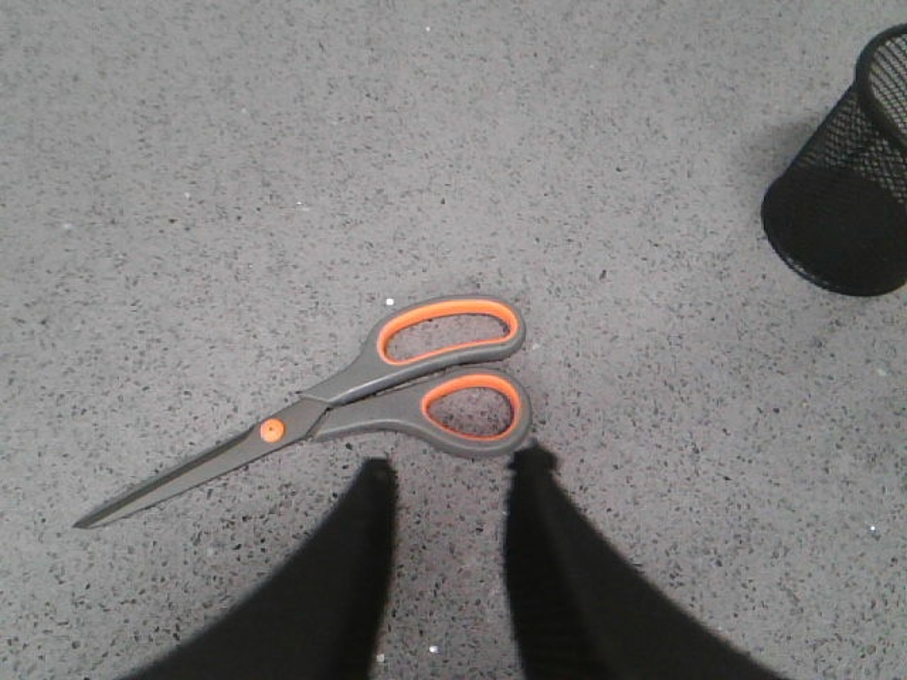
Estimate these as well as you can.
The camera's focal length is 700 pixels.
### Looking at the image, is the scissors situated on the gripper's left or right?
Left

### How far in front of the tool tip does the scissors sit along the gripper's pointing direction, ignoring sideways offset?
Around 0.177 m

